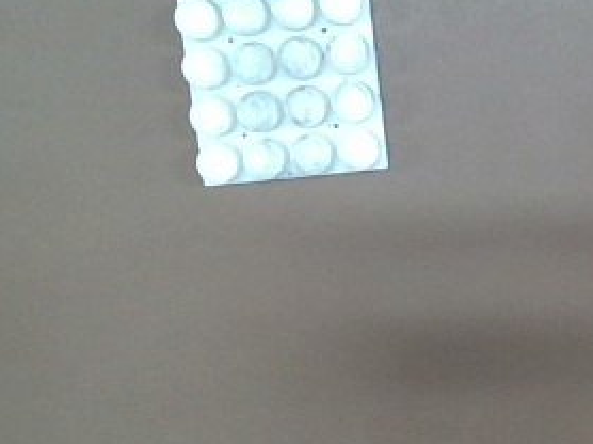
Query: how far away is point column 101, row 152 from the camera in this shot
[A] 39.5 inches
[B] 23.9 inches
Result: B
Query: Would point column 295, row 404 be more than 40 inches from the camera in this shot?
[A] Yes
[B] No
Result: B
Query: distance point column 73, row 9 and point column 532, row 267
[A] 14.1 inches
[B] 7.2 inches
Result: A
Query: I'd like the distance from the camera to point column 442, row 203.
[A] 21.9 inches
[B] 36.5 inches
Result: A
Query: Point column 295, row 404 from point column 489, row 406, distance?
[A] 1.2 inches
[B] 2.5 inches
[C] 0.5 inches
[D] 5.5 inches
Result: D
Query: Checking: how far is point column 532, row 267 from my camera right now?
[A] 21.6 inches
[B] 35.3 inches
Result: A
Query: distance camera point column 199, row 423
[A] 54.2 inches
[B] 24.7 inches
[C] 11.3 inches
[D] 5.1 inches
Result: B
